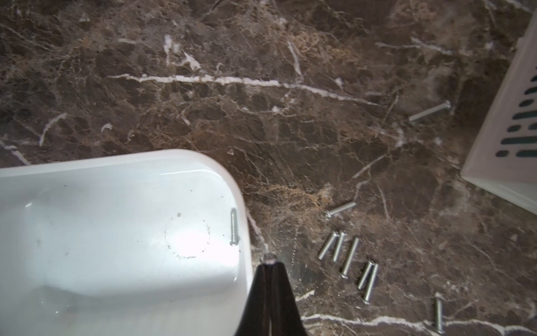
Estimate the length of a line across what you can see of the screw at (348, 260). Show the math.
Physical size ≈ 4.3 cm
Edge pixels: (343, 277), (356, 237)
Size in the image = √((356 − 343)² + (277 − 237)²) = 42 px
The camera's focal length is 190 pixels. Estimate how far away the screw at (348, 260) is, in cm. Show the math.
Distance from the camera = focal length × physical size / size in the image = 190 × 4.3 / 42 = 19.5 cm
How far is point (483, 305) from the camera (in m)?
0.218
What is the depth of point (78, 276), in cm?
20.0
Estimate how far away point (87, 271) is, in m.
0.200
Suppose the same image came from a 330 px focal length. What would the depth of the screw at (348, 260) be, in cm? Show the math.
Distance from the camera = focal length × physical size / size in the image = 330 × 4.3 / 42 = 33.8 cm
